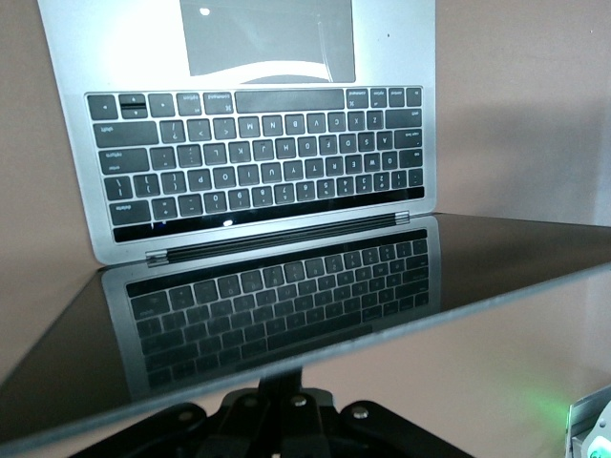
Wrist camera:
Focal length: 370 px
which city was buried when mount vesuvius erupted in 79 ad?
the roman city of pompeii was buried, along with nearby towns like herculaneum.
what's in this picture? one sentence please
an open silver laptop with black keys, seen upside down, with its keyboard reflected in the dark glossy screen and a black gripper at the bottom edge.
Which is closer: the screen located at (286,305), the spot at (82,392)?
The spot at (82,392)
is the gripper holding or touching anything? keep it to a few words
can't tell, maybe touching the screen's edge
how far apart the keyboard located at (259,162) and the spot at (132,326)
Approximately 6.6 inches
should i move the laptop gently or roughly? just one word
gently
